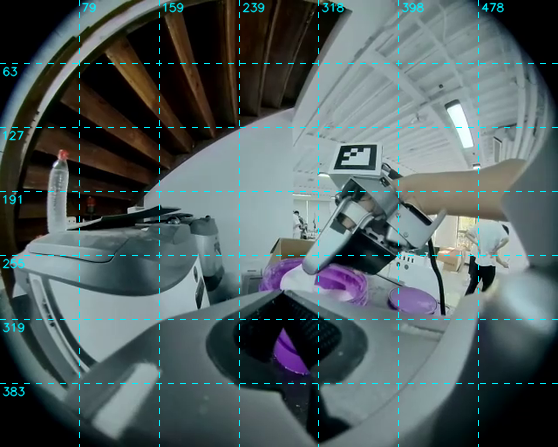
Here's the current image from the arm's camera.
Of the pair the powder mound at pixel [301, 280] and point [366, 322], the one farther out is the powder mound at pixel [301, 280].
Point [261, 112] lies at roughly 1.19 m from the camera.
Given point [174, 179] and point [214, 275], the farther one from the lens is point [174, 179].
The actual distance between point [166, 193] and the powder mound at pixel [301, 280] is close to 1.55 m.
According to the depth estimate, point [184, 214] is 0.89 m from the camera.
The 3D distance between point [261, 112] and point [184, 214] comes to 1.32 m.
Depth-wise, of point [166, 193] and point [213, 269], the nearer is point [213, 269].
